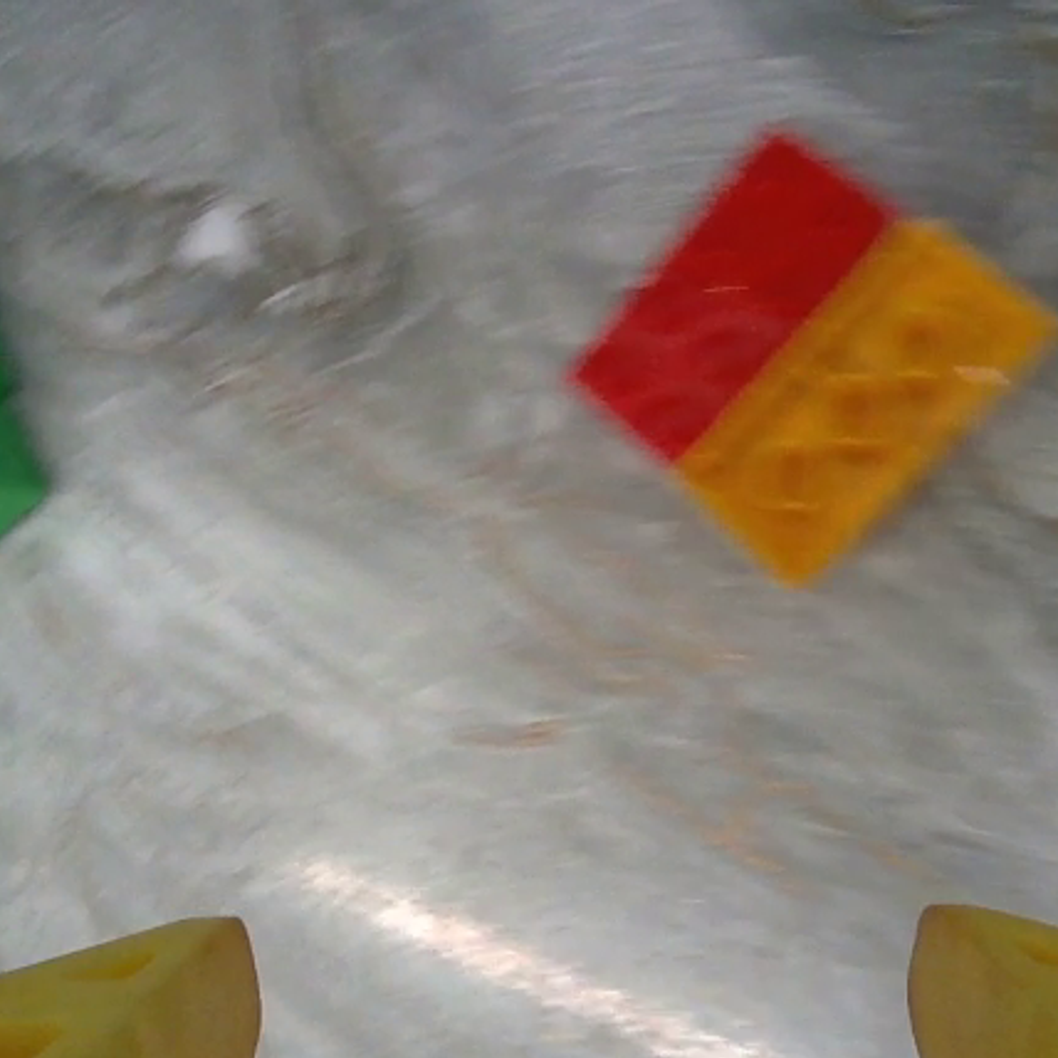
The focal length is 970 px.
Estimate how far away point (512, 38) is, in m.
0.223
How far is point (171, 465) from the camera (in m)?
0.250
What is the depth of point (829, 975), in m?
0.194
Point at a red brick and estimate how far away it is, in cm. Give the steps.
Position in the image: (732, 297)
Opposite edges: (622, 418), (836, 171)
Size in the image = √((836 - 622)² + (418 - 171)²) = 327 px
Actual size ≈ 6.1 cm
Distance = focal length · actual size / size in the image = 970 · 6.1 / 327 = 18.1 cm
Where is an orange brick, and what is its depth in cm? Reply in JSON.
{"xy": [868, 433], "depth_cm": 17.6}
